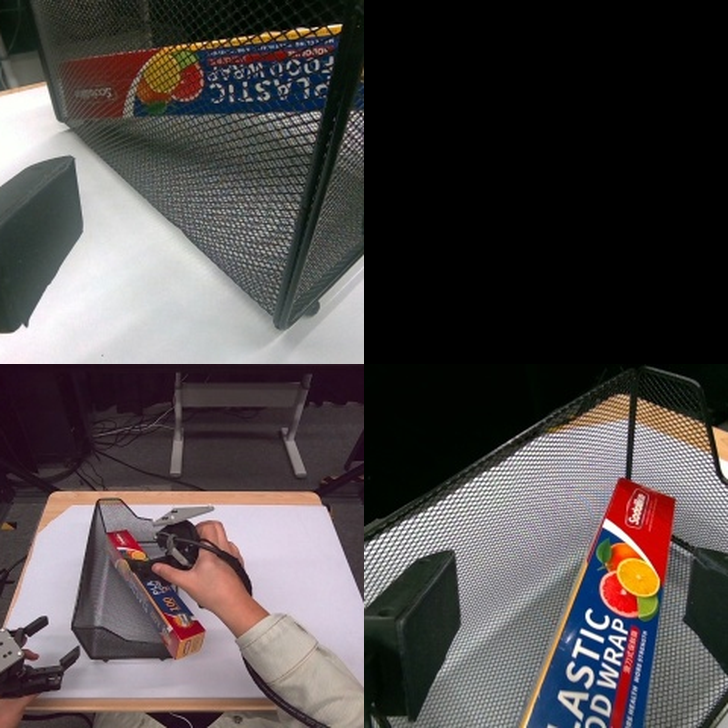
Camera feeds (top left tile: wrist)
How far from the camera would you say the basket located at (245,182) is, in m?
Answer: Roughly 0.146 meters from the viewpoint.
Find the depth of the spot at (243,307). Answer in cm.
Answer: The depth is 17.8 centimeters.
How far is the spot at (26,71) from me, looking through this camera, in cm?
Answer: Looks like 163.7 centimeters.
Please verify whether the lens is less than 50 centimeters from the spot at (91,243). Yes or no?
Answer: Yes
